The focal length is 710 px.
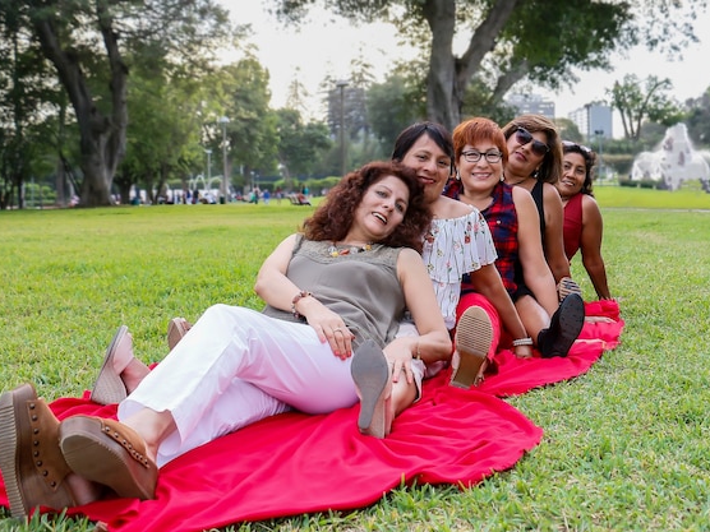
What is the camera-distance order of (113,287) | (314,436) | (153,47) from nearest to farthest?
(314,436) < (113,287) < (153,47)

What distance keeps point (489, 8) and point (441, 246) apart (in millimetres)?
19000

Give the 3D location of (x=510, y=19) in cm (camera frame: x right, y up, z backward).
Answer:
(458, 728, -2094)

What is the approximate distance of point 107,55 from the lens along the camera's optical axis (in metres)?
28.3

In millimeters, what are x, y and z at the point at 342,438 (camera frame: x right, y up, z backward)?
(-45, -638, -2630)

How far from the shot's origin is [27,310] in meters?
5.82

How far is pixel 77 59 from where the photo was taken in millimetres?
27712

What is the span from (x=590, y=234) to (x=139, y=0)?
22.7 meters

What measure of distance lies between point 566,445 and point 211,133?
178ft

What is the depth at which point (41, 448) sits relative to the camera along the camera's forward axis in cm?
205

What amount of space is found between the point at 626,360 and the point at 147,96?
110 feet

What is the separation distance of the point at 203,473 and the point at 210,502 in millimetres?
202

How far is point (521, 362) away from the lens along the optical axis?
393 cm

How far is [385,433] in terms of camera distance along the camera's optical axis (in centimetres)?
268

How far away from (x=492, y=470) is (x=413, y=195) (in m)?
1.48

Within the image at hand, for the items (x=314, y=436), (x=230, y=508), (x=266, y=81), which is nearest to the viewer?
(x=230, y=508)

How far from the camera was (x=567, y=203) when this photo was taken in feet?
18.4

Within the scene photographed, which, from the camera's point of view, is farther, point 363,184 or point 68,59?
point 68,59

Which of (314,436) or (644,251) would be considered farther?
(644,251)

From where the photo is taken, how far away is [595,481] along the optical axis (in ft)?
7.55

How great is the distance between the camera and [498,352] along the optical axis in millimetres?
4253

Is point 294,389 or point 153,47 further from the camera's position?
point 153,47

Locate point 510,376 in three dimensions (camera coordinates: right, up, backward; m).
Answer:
(0.80, -0.57, -3.65)
